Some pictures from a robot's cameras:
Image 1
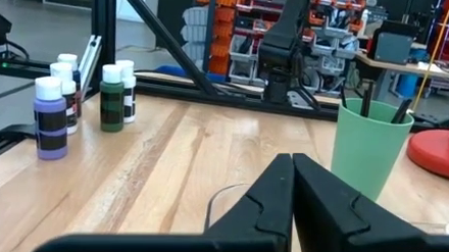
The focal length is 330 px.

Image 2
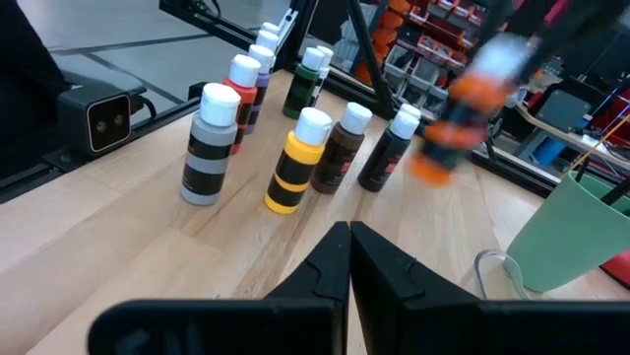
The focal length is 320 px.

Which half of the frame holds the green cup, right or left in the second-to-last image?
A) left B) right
B) right
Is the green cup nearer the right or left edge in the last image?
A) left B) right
B) right
